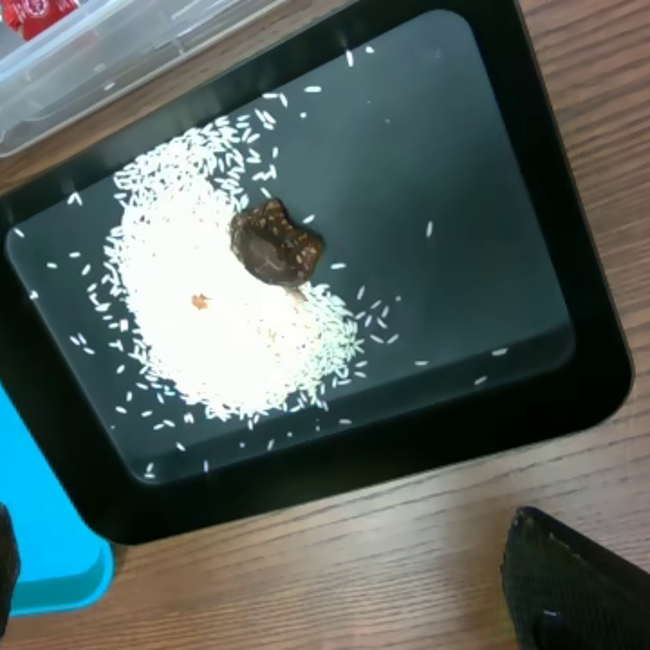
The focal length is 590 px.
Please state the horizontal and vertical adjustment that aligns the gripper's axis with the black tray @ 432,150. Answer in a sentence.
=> It's 74 mm right and 34 mm up in the gripper's frame.
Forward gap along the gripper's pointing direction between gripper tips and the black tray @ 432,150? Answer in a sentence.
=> The axial distance from the jaws to the black tray @ 432,150 is 187 mm.
